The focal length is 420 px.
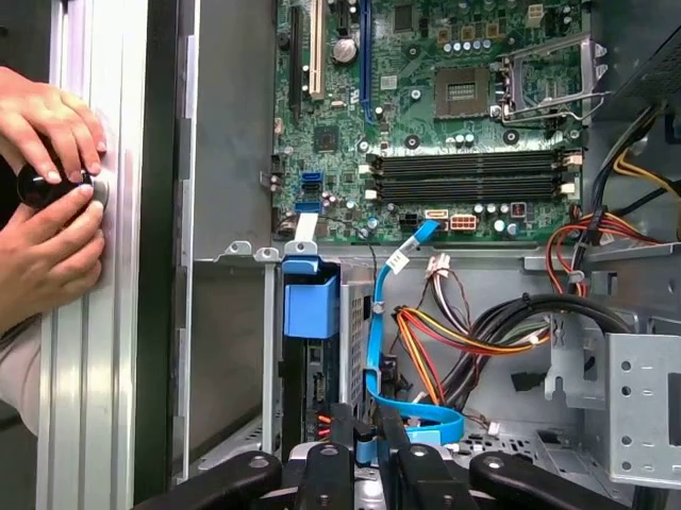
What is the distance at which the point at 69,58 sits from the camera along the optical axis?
0.441 meters

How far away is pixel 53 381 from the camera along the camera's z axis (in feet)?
1.436

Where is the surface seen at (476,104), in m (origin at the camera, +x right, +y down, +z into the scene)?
(0.105, -0.121, 0.325)

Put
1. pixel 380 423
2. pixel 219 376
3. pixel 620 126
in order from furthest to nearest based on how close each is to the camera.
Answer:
pixel 620 126 → pixel 219 376 → pixel 380 423

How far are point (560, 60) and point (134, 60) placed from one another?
39.6cm

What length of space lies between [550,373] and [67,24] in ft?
1.849

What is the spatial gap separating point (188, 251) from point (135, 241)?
0.241 metres

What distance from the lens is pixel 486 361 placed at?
12.89 inches

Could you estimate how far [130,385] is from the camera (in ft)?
1.365

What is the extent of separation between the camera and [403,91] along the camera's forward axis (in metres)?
0.341

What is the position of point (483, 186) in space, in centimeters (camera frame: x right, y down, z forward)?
(10.8, -5.6, 31.7)

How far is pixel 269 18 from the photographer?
0.363 metres

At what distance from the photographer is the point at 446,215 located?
323 millimetres

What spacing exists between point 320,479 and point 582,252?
0.267 meters

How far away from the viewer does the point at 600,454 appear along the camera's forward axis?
274 mm

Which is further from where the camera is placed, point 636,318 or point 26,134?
point 26,134

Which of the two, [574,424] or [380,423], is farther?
[574,424]

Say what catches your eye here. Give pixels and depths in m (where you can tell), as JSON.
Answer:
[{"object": "light-blue flat cable", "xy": [376, 351]}, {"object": "disk", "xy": [311, 302], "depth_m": 0.207}]
